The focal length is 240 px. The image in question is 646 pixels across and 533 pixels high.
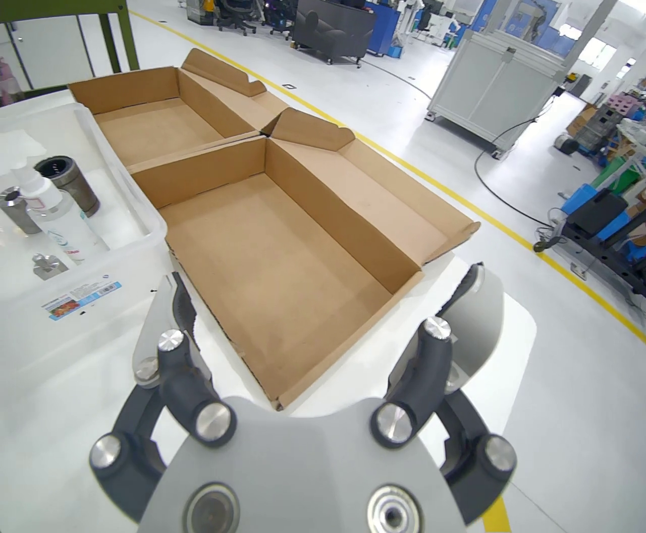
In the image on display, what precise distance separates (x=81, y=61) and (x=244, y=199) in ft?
6.524

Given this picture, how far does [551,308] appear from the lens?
1.283 m

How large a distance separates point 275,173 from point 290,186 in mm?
42

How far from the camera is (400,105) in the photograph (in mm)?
2778

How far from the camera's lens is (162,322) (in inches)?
3.64

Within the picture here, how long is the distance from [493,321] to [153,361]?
121mm

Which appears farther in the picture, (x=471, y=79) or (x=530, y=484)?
(x=471, y=79)

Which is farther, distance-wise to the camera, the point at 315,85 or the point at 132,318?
the point at 315,85

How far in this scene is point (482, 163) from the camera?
7.261ft

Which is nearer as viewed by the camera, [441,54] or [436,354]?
[436,354]

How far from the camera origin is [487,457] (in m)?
0.061

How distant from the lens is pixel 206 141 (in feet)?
1.554

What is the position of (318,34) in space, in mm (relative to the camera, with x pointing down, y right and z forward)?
(-2951, 40, 3064)

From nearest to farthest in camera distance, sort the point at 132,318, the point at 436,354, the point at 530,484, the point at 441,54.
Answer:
the point at 436,354 < the point at 132,318 < the point at 530,484 < the point at 441,54

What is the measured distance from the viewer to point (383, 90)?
3026 millimetres

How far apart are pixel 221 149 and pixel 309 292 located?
0.253 meters

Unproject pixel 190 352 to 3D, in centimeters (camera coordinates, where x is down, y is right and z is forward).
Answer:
(3.3, -4.3, 8.2)

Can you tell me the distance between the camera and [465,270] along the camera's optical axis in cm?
41.0

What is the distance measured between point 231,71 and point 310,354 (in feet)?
2.301

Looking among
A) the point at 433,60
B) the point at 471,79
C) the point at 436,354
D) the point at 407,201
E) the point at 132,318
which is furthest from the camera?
the point at 433,60

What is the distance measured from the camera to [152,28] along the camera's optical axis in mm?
2837

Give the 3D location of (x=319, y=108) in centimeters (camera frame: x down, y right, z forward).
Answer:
(-136.3, 3.4, 218.8)

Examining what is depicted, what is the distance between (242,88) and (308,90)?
2159 mm
